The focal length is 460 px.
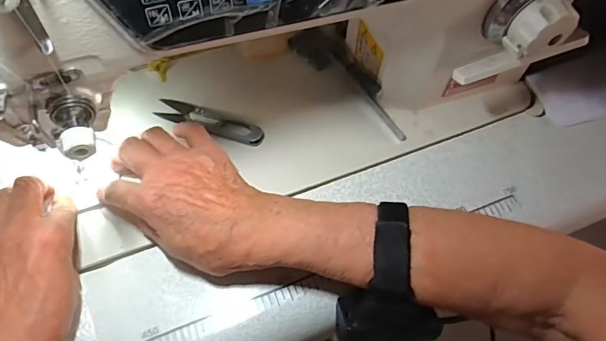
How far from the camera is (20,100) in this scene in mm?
249

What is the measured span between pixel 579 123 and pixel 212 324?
0.352 metres

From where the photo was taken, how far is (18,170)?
1.148 feet

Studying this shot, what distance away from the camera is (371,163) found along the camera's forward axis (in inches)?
15.19

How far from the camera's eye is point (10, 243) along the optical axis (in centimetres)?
28.0

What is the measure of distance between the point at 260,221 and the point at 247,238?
14mm

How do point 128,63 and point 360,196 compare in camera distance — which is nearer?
point 128,63

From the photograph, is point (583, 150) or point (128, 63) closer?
point (128, 63)

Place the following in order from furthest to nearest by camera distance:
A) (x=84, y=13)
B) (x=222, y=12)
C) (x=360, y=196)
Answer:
(x=360, y=196) → (x=222, y=12) → (x=84, y=13)

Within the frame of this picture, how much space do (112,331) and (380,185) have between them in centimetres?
22.7

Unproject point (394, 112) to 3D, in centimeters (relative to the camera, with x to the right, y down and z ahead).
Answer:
(8.2, -5.2, 41.0)

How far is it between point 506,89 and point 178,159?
0.308 meters

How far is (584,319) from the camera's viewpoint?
0.857 feet

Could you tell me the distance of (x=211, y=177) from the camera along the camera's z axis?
324 millimetres

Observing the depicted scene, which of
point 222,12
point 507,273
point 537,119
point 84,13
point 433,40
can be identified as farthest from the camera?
point 537,119

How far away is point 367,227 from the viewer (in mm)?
295

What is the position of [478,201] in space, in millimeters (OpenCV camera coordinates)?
(143, 25, 371)

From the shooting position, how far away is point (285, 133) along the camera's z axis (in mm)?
394

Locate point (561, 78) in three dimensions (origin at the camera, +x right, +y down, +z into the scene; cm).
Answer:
(24.3, -8.7, 42.7)

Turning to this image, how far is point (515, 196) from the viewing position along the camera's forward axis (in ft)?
1.221

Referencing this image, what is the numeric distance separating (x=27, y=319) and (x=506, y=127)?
38.9 cm

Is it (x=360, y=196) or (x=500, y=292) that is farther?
(x=360, y=196)

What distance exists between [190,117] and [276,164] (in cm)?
9.0
